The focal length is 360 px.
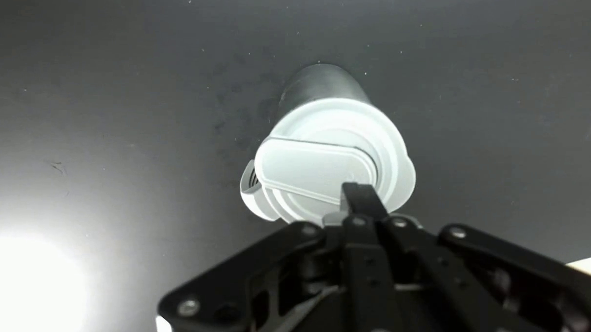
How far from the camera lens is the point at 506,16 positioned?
0.40m

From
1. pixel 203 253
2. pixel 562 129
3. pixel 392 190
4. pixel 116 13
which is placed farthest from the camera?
pixel 203 253

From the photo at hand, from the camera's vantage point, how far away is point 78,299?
0.55 m

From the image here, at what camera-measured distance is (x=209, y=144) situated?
46.0 centimetres

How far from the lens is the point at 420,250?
0.10m

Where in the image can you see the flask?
(322,82)

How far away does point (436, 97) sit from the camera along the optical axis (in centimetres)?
43.0

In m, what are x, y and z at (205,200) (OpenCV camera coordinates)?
(-0.123, 0.047, 0.488)

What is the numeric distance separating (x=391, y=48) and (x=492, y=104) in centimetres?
14.2

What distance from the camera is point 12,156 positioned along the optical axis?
47.5cm

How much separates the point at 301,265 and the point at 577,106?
0.47 m

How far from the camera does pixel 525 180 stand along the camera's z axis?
462 mm

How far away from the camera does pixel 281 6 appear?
15.81 inches

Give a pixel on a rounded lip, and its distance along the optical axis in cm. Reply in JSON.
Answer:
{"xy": [404, 185], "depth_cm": 19.3}

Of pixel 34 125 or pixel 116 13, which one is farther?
pixel 34 125

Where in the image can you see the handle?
[258,203]

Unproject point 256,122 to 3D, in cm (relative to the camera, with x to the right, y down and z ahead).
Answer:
(-4.8, -5.4, 44.8)

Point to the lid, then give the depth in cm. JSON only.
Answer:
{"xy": [334, 153], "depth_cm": 18.6}

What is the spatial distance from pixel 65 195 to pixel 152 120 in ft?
0.57

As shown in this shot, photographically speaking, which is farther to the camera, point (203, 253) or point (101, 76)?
point (203, 253)

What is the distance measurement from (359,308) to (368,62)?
14.98 inches
